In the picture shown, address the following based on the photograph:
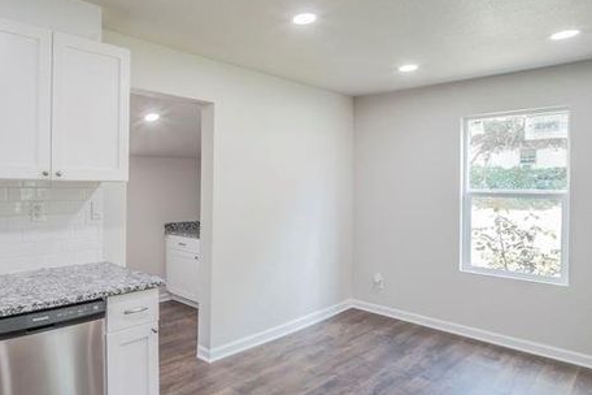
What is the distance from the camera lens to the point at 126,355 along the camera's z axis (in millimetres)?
1965

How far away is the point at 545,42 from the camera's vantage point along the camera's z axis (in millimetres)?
3456

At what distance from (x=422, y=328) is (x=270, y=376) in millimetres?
2024

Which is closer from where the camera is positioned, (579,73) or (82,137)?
(82,137)

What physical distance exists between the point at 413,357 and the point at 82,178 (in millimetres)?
3087

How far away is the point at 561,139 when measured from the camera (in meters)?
4.17

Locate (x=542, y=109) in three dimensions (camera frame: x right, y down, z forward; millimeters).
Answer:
(1921, -738, 4196)

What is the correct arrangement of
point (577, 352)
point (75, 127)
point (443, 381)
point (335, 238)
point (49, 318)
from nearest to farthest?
point (49, 318), point (75, 127), point (443, 381), point (577, 352), point (335, 238)

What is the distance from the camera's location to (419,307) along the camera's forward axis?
4.79 metres

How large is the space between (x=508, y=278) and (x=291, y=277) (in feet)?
6.12

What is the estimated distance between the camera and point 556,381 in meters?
3.73

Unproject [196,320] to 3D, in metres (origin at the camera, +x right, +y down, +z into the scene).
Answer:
(-1.10, 1.30, 4.32)

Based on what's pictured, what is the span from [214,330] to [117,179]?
1684 millimetres

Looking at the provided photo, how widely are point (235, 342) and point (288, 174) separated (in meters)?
1.62

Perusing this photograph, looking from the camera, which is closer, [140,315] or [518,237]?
[140,315]

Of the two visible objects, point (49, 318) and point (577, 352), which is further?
point (577, 352)

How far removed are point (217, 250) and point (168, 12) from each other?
185cm

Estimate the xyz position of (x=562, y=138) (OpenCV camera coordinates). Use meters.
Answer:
(2.05, -0.49, 4.17)

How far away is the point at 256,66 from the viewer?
11.8ft

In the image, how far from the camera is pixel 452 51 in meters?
3.53

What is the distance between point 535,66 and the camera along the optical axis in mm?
4155

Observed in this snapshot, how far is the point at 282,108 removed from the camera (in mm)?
4046

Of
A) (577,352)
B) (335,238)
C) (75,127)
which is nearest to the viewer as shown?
(75,127)
